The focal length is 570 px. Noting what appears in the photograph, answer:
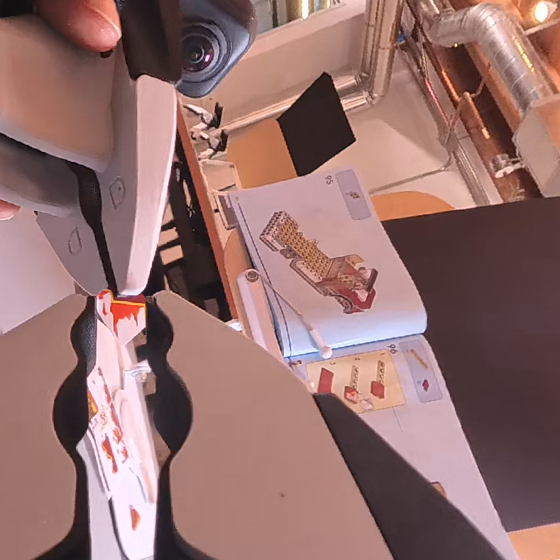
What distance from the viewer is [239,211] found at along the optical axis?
568 millimetres

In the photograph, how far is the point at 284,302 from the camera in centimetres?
51.1

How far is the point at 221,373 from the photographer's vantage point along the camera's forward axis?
0.327 ft

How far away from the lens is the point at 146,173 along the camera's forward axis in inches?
5.63

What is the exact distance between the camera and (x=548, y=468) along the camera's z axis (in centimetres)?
51.4

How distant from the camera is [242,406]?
9.2 centimetres

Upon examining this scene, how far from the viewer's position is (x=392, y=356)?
20.62 inches

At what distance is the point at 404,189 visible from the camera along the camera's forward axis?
527.7 cm

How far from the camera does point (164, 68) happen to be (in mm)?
153
